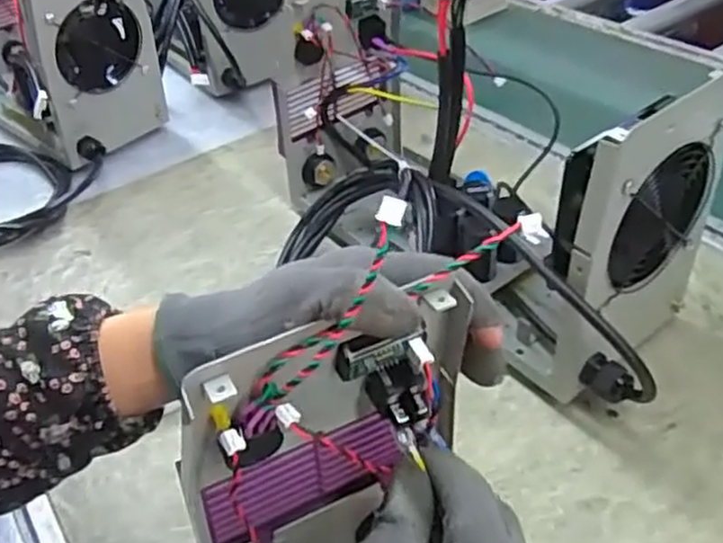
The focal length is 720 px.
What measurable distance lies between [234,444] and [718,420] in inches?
15.91

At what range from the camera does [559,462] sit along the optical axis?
0.546 meters

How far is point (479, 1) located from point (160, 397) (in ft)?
3.279

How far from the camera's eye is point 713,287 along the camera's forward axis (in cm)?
67.0

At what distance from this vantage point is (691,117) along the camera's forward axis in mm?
464

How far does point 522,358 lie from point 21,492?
15.13 inches

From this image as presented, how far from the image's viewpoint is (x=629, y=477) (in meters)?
0.539

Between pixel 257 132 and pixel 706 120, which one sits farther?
pixel 257 132

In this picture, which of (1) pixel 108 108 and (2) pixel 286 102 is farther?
(1) pixel 108 108

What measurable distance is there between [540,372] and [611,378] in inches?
2.26

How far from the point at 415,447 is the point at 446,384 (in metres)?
0.052

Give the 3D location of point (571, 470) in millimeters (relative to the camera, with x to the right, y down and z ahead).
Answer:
(142, 133, 542)

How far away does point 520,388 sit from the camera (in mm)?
592

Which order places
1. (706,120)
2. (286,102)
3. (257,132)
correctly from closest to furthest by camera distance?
(706,120), (286,102), (257,132)

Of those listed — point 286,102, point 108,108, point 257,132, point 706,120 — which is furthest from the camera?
point 257,132

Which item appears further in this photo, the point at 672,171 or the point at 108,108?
the point at 108,108

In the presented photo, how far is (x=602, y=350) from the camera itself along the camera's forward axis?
548mm

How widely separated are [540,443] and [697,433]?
0.111 m

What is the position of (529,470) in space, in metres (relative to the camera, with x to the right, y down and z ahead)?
(0.113, 0.134, 0.543)

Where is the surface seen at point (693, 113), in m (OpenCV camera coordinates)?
(0.206, -0.102, 0.465)

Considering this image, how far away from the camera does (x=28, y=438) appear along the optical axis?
0.337m

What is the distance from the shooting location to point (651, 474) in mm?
541

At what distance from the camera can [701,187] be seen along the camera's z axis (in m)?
0.518
